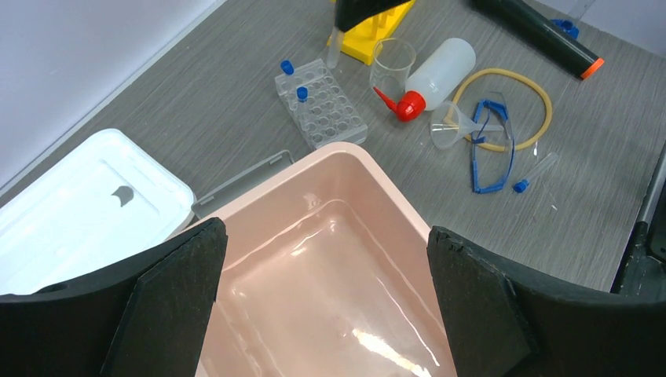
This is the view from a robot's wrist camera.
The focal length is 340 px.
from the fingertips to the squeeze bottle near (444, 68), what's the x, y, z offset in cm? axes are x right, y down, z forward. (15.8, -18.5, 31.9)
